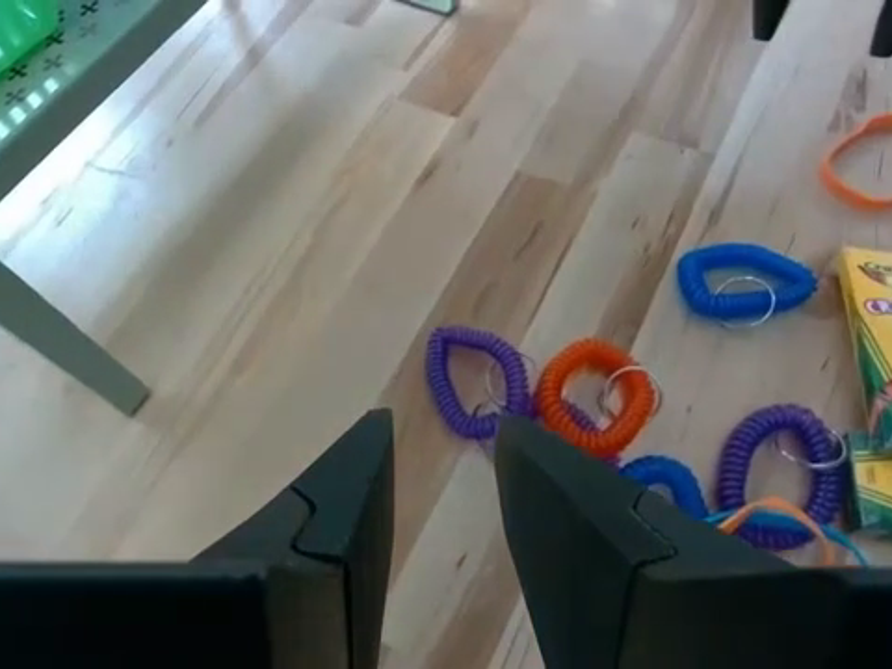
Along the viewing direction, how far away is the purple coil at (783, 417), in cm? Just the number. 23.8
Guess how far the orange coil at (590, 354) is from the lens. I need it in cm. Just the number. 25.9
